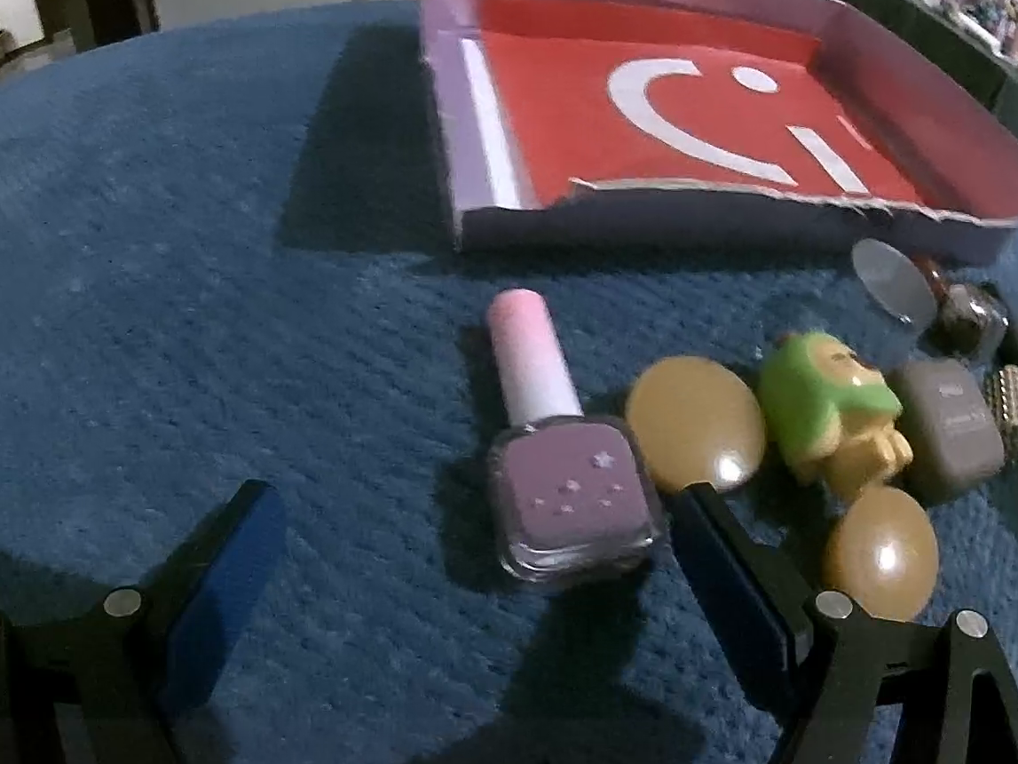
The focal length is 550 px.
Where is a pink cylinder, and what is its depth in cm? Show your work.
Pixel: (535, 380)
Edges: (497, 363), (560, 349)
Span in pixels = √((560 − 497)² + (363 − 349)²) = 65 px
Actual span ≈ 1.6 cm
Depth = focal length × actual span / span in pixels = 550 × 1.6 / 65 = 13.5 cm
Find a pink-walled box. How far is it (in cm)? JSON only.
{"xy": [619, 96], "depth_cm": 26.1}
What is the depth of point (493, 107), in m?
0.244
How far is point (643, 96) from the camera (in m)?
0.263
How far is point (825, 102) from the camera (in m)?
0.289
